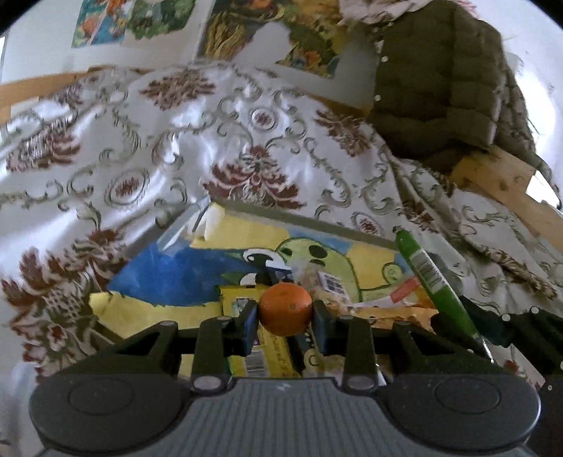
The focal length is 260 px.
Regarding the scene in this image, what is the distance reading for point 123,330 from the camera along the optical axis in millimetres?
146

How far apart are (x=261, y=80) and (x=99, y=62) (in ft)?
2.314

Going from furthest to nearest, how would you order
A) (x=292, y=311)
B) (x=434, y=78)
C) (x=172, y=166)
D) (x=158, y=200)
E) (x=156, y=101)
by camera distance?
(x=434, y=78)
(x=156, y=101)
(x=172, y=166)
(x=158, y=200)
(x=292, y=311)

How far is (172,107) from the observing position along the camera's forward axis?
0.405m

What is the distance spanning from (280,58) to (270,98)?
46.0cm

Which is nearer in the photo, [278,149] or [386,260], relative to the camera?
[386,260]

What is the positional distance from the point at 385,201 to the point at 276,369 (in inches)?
15.88

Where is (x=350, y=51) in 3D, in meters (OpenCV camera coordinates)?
(0.263, -0.776, 0.814)

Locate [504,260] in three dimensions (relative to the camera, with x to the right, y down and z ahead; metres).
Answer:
(0.379, 0.028, 0.331)

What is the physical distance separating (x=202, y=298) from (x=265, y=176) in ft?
0.872

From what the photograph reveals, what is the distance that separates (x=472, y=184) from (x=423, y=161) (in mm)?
165

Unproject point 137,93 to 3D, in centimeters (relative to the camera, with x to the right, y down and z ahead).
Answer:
(-30.3, -30.8, 40.6)

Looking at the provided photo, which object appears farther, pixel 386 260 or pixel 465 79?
pixel 465 79

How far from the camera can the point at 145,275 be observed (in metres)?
0.206

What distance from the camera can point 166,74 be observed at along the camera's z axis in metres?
0.464

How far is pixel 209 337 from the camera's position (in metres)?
0.085

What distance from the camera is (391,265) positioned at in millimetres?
340

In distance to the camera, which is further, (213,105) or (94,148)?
(213,105)

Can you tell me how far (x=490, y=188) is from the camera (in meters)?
0.479

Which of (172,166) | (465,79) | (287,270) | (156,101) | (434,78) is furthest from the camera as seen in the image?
(434,78)

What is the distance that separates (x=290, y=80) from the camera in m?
0.857

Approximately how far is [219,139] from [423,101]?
587mm

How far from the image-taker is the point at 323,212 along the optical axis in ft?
1.396
